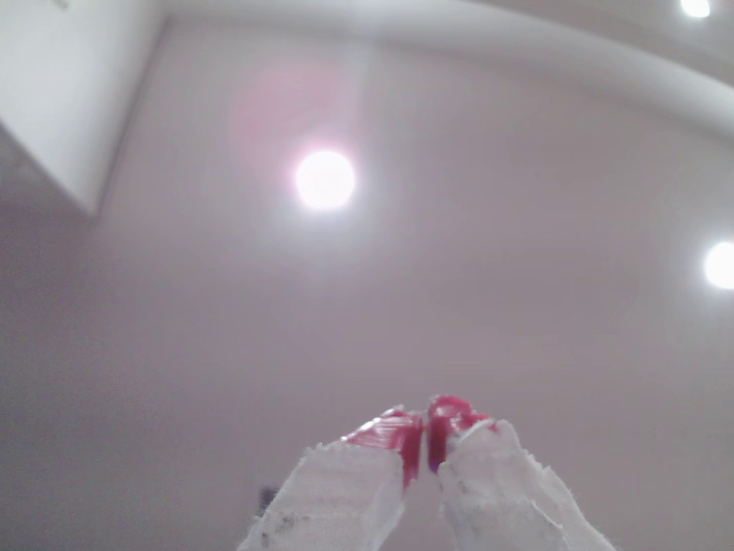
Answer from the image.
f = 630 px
How distant is pixel <442, 304> from pixel <214, 69>, in cm? -> Roughly 57.4 centimeters.
Seen from the camera, which is farther off, the pale ceiling located at <387, 328> or pixel <488, 446>? -> The pale ceiling located at <387, 328>.
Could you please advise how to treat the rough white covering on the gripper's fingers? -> Gently, without tearing or pulling it.
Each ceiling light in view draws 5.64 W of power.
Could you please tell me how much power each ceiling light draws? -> Each ceiling light draws 5.64 W.
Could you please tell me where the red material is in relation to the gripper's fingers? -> The red material is on the tips of the gripper's white fingers.
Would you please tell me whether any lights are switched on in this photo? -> Yes, they are lit.
Please compute the straight-line distance between the pale ceiling located at <387, 328> and pixel <716, 314>. Give it in cm. -> Roughly 64.0 centimeters.
